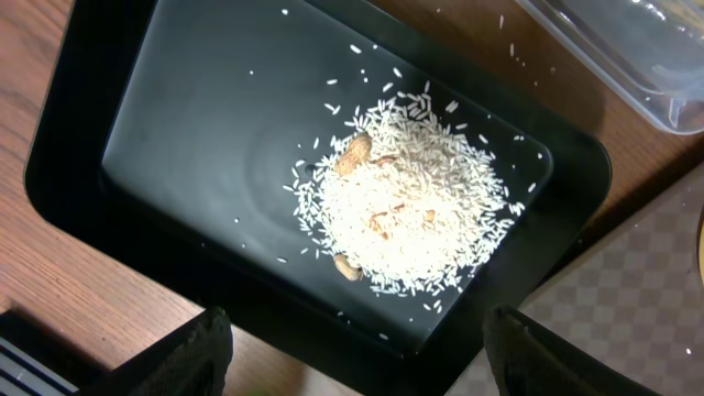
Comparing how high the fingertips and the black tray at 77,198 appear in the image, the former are lower.
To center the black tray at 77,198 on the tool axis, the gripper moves 173 millimetres left and 25 millimetres down.
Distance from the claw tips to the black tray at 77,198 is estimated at 217 millimetres.
